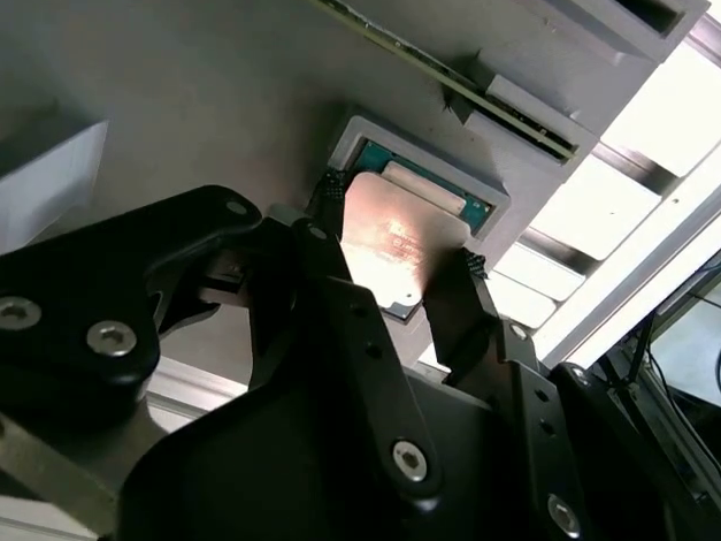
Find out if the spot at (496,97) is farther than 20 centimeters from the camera no
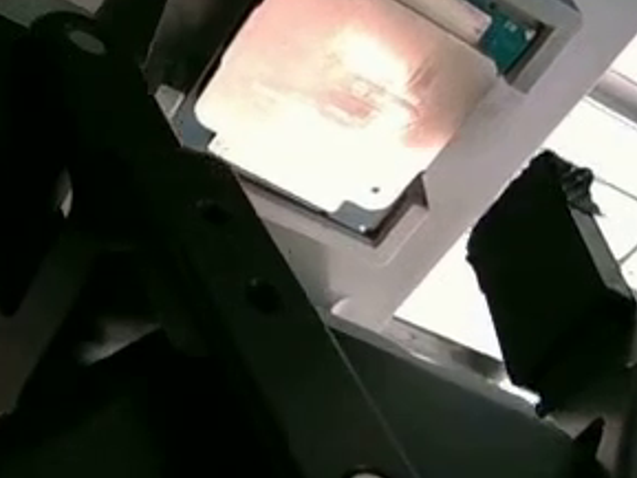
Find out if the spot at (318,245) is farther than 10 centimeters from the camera yes
